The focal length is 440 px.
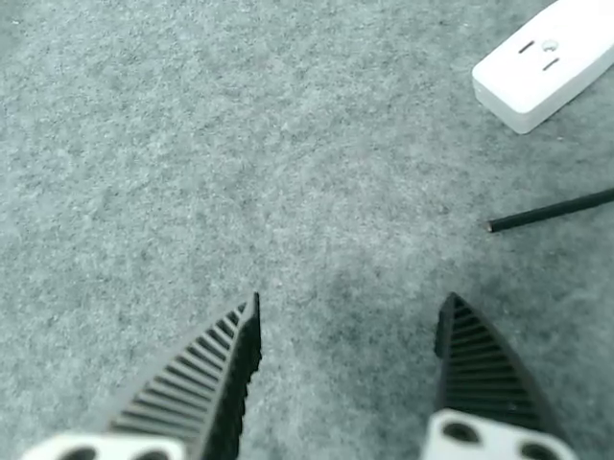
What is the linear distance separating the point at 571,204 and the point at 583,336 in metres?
0.04

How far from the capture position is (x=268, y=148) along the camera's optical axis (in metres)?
0.17

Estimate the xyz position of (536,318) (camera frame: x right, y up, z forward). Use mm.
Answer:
(76, -29, 139)

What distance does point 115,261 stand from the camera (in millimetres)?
177

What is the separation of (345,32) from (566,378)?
0.499 feet

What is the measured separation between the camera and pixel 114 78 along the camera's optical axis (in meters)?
0.21

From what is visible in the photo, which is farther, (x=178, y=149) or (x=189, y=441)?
(x=178, y=149)

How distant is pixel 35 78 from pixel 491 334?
0.24m

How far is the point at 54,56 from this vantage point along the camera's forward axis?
0.727ft

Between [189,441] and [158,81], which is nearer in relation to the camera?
[189,441]

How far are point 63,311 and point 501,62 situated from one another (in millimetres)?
188

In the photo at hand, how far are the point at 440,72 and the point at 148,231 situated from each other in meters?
0.13

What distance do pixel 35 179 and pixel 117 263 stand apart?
2.53 inches

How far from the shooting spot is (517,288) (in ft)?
0.47

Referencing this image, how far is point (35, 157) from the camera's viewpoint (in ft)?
0.67

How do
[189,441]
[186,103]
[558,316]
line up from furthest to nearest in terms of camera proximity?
[186,103]
[558,316]
[189,441]

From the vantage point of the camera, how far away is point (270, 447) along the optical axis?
14.5cm

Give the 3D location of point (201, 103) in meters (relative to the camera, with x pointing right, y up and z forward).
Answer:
(-0.042, 0.054, 0.191)

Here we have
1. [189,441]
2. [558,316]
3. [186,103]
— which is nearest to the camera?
[189,441]

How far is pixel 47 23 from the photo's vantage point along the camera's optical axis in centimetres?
22.9

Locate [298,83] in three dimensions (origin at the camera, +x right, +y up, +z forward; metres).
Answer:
(0.000, 0.060, 0.182)

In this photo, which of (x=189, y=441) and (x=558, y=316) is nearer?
(x=189, y=441)

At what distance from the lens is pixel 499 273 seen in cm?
14.4
